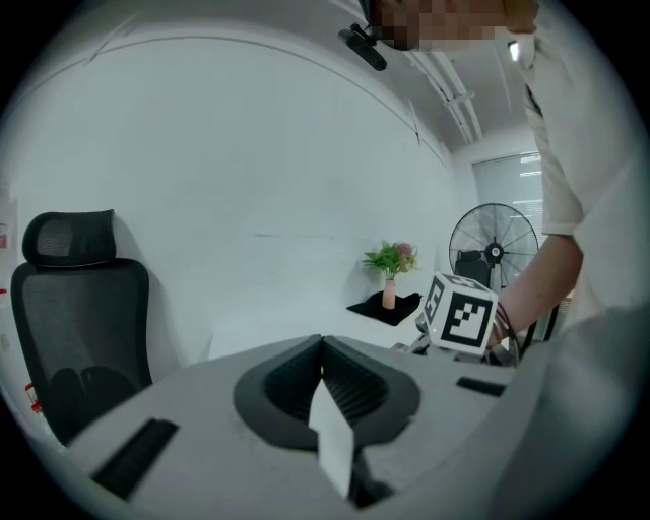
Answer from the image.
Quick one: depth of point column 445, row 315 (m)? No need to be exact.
Estimated at 0.13 m.

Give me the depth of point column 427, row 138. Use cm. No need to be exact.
It's roughly 128 cm from the lens.

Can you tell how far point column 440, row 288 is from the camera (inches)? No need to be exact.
It's roughly 6 in from the lens.

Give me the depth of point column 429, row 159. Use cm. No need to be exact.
124 cm, roughly.

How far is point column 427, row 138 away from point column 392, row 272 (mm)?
Around 1769 mm, point to point.

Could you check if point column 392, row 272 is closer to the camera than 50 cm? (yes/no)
no

